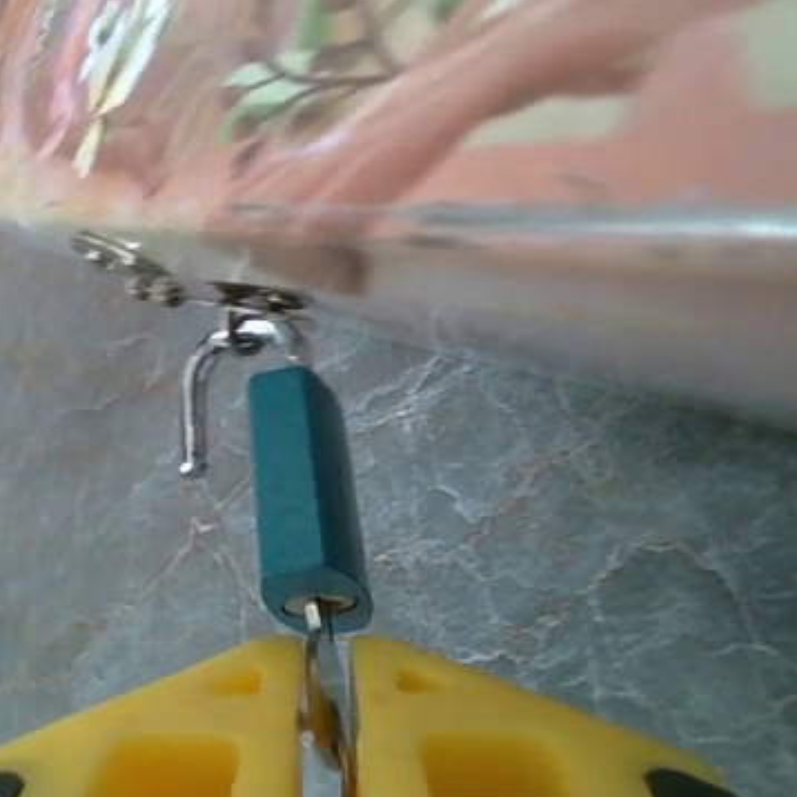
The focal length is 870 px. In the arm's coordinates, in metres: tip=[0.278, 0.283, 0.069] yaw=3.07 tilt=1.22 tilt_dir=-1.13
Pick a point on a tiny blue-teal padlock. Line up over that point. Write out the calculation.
Tiny blue-teal padlock: pixel (308, 517)
Spot straight below the gripper: (642, 710)
Error right in the picture ≈ 0.008 m (as if seen from straight overhead; perspective puts the point's pixel left of the landing spot)
Error up in the picture ≈ 0.015 m
Picture right, in the arm's axes = (cos(yaw), sin(yaw)) = (cos(3.07), sin(3.07)) = (-0.997, 0.072)
Picture up, in the arm's axes = (-sin(yaw), cos(yaw)) = (-0.072, -0.997)
Move = error right × picture right + error up × picture up = 0.008 × (-0.997, 0.072) + 0.015 × (-0.072, -0.997) = (-0.009, -0.014) m
Goal = tip + move = (0.278, 0.283) + (-0.009, -0.014) = (0.269, 0.269) m
Distance to move = √((-0.009)² + (-0.014)²) = 0.017 m
Lined up to begin with (within 0.02 m)? 0.017 < 0.02, so yes
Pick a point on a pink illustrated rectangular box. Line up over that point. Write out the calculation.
Pink illustrated rectangular box: pixel (299, 65)
Spot straight below the gripper: (642, 710)
Error right in the picture ≈ 0.036 m (as if seen from straight overhead; perspective puts the point's pixel left of the landing spot)
Error up in the picture ≈ 0.042 m
Picture right, in the arm's axes = (cos(yaw), sin(yaw)) = (cos(3.07), sin(3.07)) = (-0.997, 0.072)
Picture up, in the arm's axes = (-sin(yaw), cos(yaw)) = (-0.072, -0.997)
Move = error right × picture right + error up × picture up = 0.036 × (-0.997, 0.072) + 0.042 × (-0.072, -0.997) = (-0.039, -0.039) m
Goal = tip + move = (0.278, 0.283) + (-0.039, -0.039) = (0.239, 0.244) m
Distance to move = √((-0.039)² + (-0.039)²) = 0.055 m
Lined up to begin with (within 0.02 m)? 0.055 ≥ 0.02, so no
